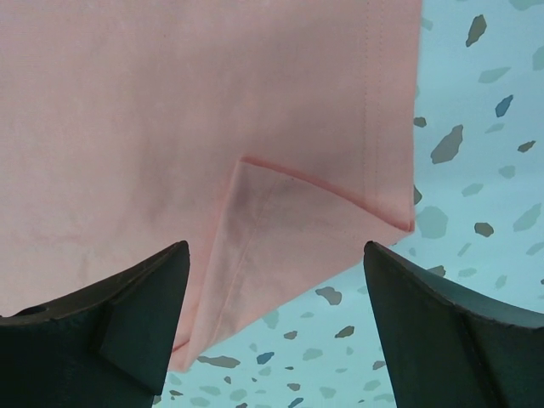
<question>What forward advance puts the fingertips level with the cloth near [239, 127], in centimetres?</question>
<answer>5.8 cm</answer>
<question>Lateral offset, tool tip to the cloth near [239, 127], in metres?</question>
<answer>0.019 m to the left</answer>
